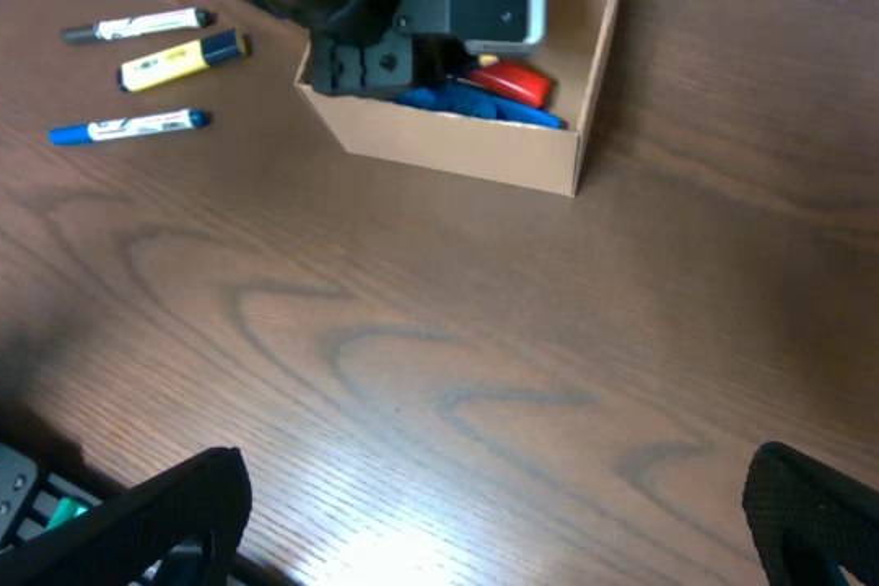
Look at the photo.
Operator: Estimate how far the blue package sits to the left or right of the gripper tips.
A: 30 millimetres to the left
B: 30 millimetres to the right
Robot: A
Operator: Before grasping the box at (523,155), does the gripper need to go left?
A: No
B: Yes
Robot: A
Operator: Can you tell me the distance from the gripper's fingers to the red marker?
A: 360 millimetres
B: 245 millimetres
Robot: A
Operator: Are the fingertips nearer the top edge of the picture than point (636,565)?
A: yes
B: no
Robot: A
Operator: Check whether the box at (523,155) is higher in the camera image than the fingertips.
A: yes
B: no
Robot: A
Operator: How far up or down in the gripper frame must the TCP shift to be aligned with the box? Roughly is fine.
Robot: 6 millimetres up
